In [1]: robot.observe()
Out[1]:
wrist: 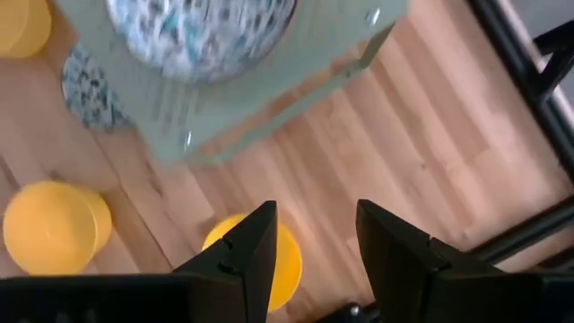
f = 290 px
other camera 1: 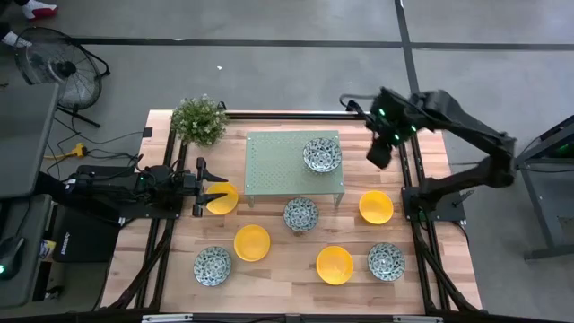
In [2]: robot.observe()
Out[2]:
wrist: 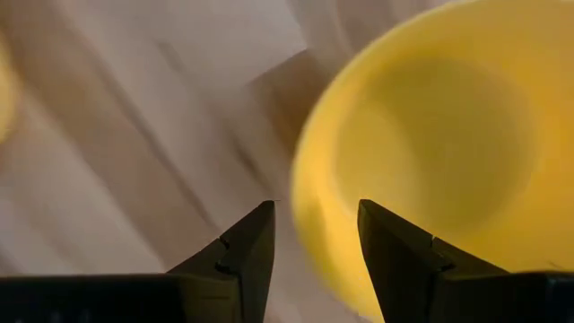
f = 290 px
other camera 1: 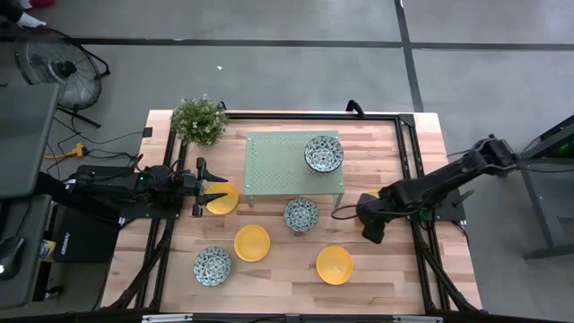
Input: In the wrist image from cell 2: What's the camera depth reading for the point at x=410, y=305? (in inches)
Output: approx. 2.7 inches
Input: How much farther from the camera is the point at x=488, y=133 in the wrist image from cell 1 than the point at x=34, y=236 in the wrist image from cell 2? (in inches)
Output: 7.5 inches
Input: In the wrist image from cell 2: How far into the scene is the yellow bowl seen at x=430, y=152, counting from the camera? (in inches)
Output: approx. 5.3 inches
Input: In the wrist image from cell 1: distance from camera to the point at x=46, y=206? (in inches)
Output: approx. 15.1 inches
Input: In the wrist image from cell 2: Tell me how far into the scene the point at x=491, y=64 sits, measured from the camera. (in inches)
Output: approx. 4.6 inches
